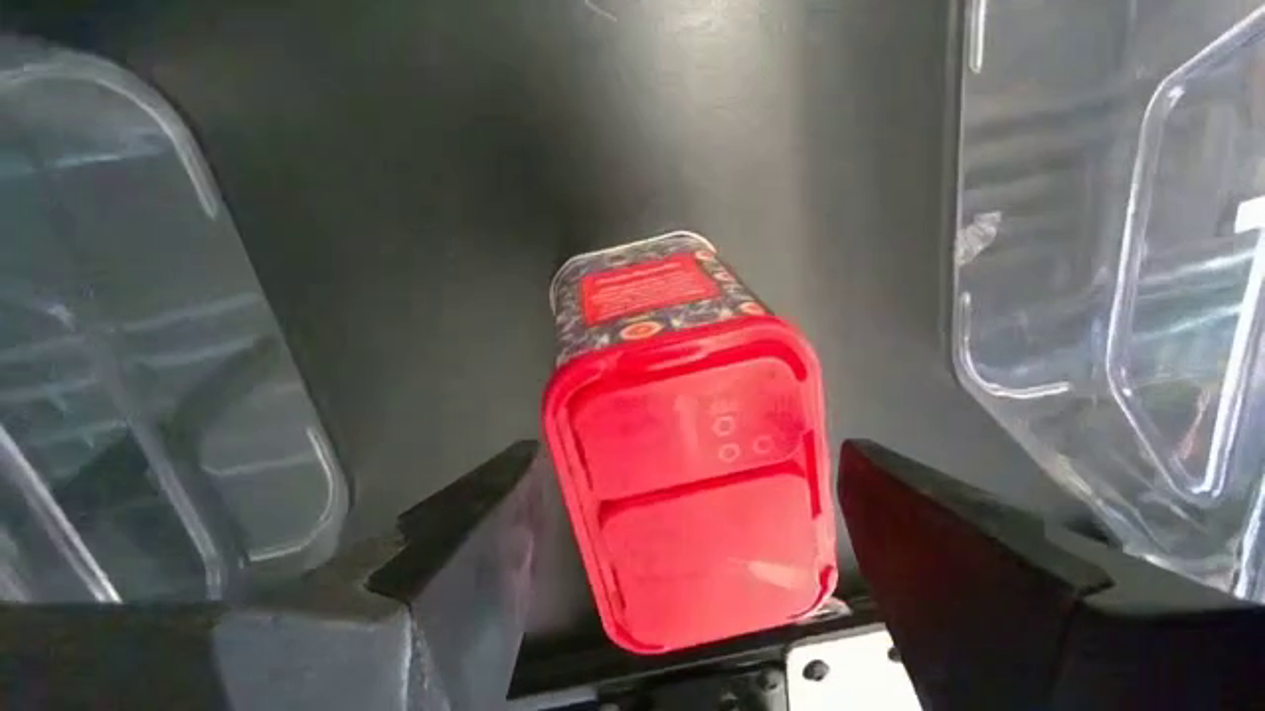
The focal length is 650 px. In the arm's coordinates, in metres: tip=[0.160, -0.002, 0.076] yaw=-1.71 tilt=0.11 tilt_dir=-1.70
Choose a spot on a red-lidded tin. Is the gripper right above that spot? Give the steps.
Red-lidded tin: at (682, 474)
Going straight down, the gripper lands at: (703, 467)
Error right in the picture: about -0.003 m
Error up in the picture: about 0.000 m
Picture right, in the arm's axes = (cos(yaw), sin(yaw)) = (cos(-1.71), sin(-1.71)) = (-0.139, -0.990)
Picture up, in the arm's axes = (-sin(yaw), cos(yaw)) = (0.990, -0.139)
Move = error right * picture right + error up * picture up = -0.003 * (-0.139, -0.990) + 0.000 * (0.990, -0.139) = (0.000, 0.003) m
Goal = tip + move = (0.160, -0.002) + (0.000, 0.003) = (0.160, 0.001) m
Distance to move = sqrt(0.000^2 + 0.003^2) = 0.003 m
Lined up (within 0.02 m)? 0.003 < 0.02, so yes
